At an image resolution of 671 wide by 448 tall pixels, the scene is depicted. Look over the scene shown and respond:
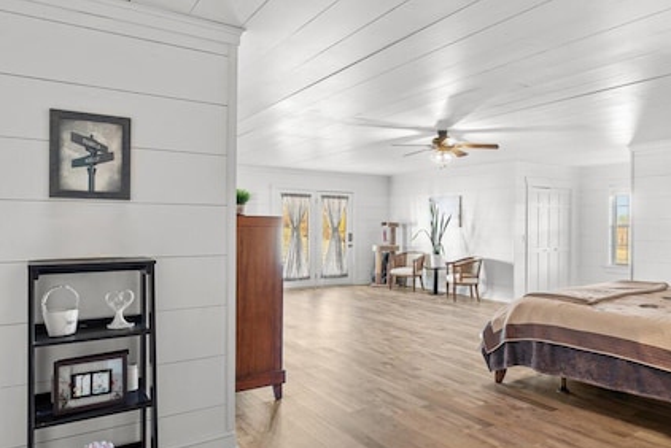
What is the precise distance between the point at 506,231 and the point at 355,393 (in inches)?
207

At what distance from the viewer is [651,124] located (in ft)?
16.1

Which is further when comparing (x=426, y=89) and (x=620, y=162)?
(x=620, y=162)

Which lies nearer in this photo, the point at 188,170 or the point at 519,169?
the point at 188,170

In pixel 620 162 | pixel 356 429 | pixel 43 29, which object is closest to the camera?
pixel 43 29

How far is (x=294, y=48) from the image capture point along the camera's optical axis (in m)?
3.17

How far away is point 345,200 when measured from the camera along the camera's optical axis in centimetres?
1053

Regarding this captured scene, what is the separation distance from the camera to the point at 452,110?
4604 millimetres

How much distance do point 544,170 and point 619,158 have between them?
4.06ft

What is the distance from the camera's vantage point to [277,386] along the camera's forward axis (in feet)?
12.1

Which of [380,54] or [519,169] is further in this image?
[519,169]

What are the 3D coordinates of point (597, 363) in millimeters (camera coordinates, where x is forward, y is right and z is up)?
(3197, 1798, -957)

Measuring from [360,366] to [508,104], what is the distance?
271 centimetres

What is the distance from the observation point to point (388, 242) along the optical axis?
10631 mm

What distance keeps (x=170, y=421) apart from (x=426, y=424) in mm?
1517

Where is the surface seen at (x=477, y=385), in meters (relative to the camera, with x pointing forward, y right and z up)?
(3.81, 1.14, -1.29)

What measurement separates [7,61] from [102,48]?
399 millimetres

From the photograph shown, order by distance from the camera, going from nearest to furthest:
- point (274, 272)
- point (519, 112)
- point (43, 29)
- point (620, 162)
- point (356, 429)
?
point (43, 29) < point (356, 429) < point (274, 272) < point (519, 112) < point (620, 162)

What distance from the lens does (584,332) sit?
3.30m

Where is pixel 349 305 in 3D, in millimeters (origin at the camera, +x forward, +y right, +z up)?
(7825, 239, -1300)

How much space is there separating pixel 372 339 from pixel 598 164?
5.48 meters

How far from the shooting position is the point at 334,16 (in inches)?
104

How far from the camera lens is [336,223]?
34.2ft
